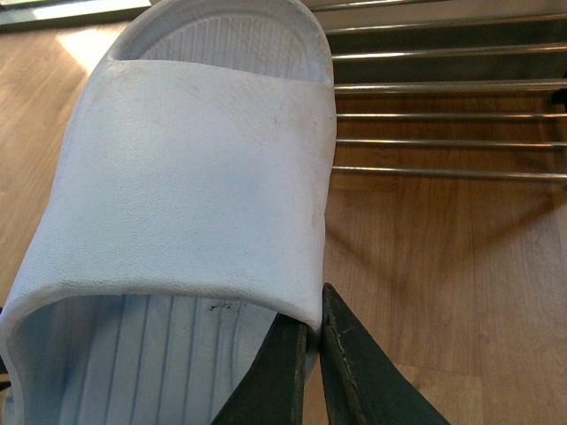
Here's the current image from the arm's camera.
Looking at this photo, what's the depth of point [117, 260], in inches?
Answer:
Around 2.9 in.
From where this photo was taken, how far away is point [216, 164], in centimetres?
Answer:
8.8 cm or so.
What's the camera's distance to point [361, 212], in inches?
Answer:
Point [361, 212] sits about 20.9 in away.
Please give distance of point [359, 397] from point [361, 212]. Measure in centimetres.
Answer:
Just about 48.4 cm.
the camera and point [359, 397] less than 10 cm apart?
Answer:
yep
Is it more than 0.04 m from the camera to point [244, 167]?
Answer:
yep
